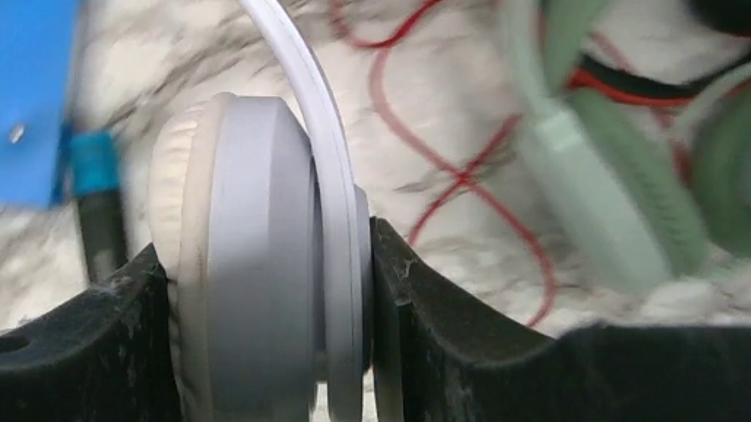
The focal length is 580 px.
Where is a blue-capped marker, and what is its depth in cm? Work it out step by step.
Position in the image: (94, 154)
Opposite edges: (78, 209), (122, 205)
Size in the image = sqrt((122 - 78)^2 + (209 - 205)^2) = 44 px
Actual size ≈ 2.4 cm
Depth = focal length * actual size / size in the image = 580 * 2.4 / 44 = 31.6 cm
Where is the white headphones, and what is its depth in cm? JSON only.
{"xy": [256, 203], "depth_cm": 10.5}
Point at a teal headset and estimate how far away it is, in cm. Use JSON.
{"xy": [642, 225], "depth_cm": 23.6}
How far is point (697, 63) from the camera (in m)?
0.340
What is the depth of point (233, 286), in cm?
10.1
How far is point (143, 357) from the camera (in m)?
0.071
